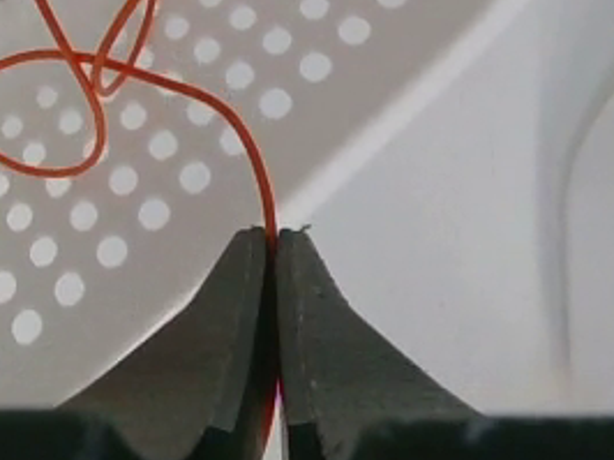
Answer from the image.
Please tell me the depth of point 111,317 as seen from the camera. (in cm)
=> 18.1
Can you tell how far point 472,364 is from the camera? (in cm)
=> 43.2
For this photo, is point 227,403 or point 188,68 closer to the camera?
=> point 227,403
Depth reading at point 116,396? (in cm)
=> 8.0
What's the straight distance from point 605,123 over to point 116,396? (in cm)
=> 33.4
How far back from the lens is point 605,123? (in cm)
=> 37.7
